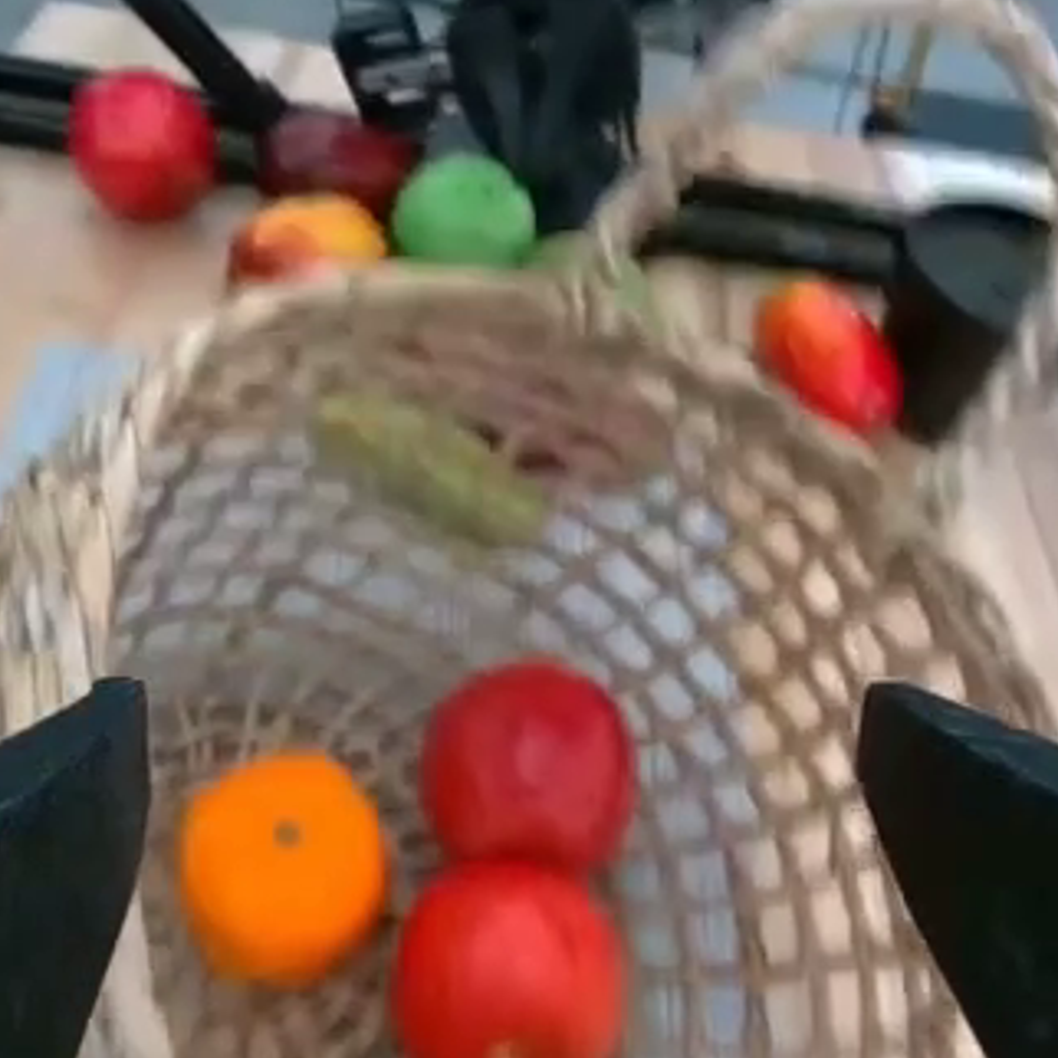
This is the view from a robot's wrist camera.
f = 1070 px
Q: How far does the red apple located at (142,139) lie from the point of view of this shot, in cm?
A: around 59.2cm
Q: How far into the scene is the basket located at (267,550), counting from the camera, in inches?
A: around 16.9in
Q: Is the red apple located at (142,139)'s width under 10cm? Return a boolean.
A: true
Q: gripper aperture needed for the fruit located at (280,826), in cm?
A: around 6.4cm
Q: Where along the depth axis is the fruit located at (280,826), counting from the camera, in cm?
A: around 34.3cm
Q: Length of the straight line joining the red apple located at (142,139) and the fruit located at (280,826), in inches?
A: around 16.3in
